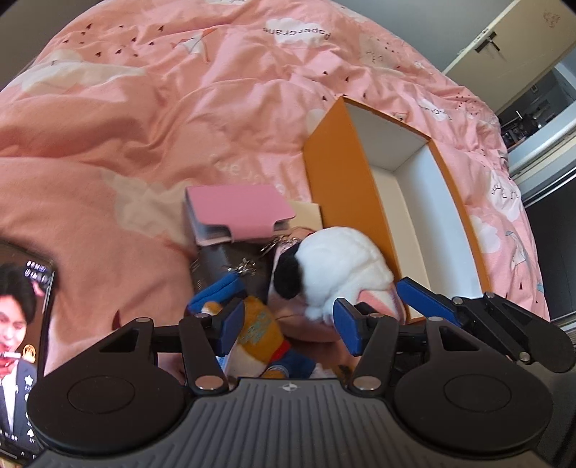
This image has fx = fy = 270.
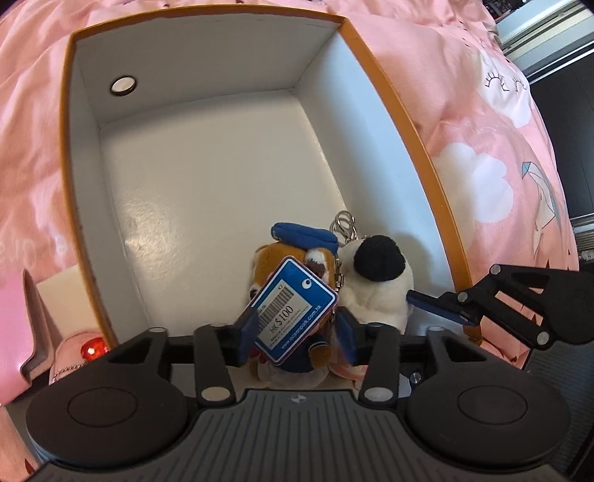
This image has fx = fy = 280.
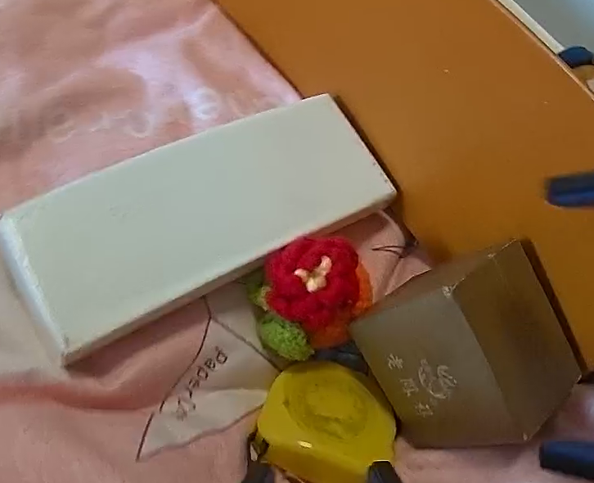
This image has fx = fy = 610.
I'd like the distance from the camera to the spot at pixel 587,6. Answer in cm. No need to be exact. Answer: 36cm
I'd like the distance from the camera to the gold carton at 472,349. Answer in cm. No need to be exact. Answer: 18cm
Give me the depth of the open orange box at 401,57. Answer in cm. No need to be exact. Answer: 23cm
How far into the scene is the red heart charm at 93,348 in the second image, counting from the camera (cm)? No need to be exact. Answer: 13cm
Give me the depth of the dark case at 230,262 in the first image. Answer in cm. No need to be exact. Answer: 23cm
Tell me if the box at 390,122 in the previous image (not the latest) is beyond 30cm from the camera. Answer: no
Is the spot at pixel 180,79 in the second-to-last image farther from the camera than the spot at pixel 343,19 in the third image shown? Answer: no
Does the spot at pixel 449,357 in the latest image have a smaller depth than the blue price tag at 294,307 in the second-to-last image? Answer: no
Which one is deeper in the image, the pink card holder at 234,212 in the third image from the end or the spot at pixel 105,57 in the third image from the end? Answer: the spot at pixel 105,57 in the third image from the end
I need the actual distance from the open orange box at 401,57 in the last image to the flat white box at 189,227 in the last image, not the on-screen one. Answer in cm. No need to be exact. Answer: 10cm
